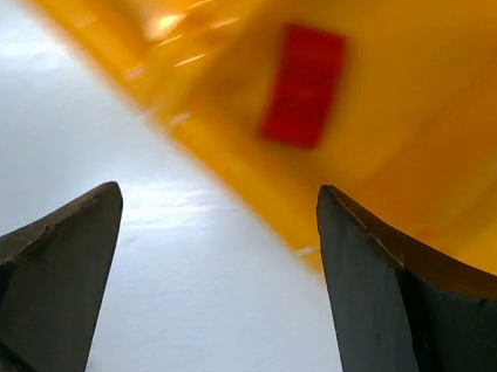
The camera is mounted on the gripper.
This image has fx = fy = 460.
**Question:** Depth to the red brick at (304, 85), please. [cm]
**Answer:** Depth: 22.6 centimetres.

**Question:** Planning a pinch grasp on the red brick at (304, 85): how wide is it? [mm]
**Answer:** Approximately 29 millimetres.

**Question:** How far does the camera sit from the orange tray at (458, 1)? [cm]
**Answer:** I'd say 23.1 centimetres.

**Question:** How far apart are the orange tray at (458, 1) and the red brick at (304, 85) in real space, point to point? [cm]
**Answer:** That's roughly 9.0 centimetres.

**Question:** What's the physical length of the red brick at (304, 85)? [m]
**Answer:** 0.060 metres.

